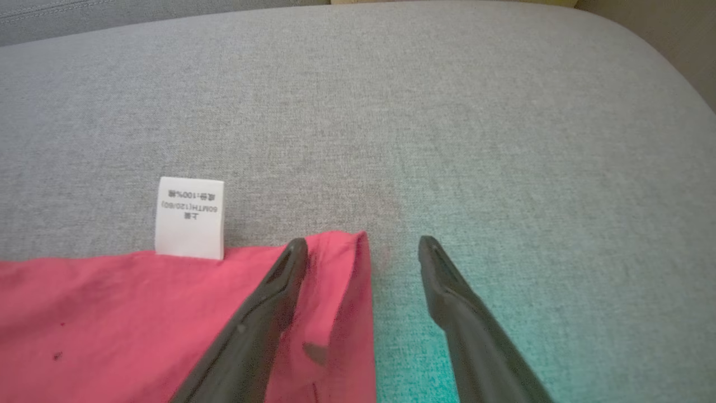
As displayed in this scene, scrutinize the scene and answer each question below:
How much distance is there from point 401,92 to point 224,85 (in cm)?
10.6

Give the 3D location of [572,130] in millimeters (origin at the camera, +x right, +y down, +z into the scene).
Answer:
(121, -53, 152)

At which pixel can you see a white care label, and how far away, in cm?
(190, 218), 10.9 cm

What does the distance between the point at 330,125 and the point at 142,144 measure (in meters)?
0.099

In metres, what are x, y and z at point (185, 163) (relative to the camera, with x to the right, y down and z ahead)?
(-0.086, -0.030, 0.136)

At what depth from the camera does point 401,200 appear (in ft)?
0.425

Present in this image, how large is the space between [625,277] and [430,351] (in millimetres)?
95

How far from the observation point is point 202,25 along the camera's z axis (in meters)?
0.206

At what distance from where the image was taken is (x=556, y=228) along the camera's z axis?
0.126m

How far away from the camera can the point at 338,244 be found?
105 millimetres

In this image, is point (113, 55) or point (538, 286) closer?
point (538, 286)

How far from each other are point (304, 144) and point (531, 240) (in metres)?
0.118

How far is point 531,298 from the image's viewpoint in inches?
4.45

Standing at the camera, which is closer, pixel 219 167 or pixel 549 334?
pixel 549 334

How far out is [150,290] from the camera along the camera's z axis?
4.21 inches

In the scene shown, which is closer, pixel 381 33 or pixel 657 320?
pixel 657 320

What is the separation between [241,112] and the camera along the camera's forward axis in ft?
0.498

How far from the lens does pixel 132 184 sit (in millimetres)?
131
